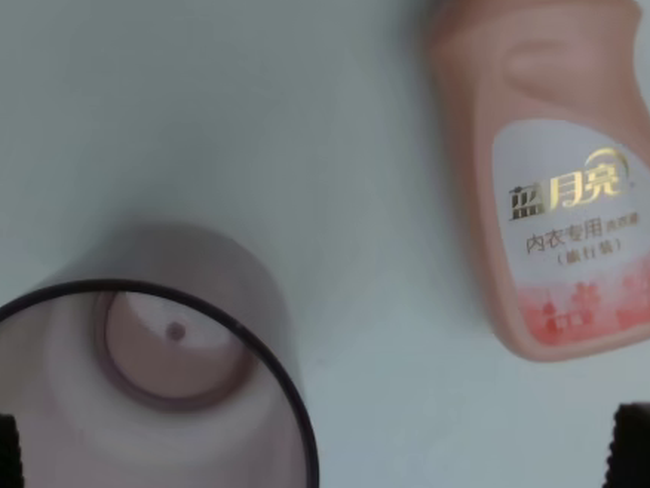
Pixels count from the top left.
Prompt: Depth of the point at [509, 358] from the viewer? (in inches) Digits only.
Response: 9.9

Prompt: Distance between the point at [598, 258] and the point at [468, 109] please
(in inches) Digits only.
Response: 1.8

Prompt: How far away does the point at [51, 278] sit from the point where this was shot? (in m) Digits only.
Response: 0.241

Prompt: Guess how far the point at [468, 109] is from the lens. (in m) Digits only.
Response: 0.210

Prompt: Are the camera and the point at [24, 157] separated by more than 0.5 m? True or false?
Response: False.

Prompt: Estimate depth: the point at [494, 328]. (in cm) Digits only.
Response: 23.4

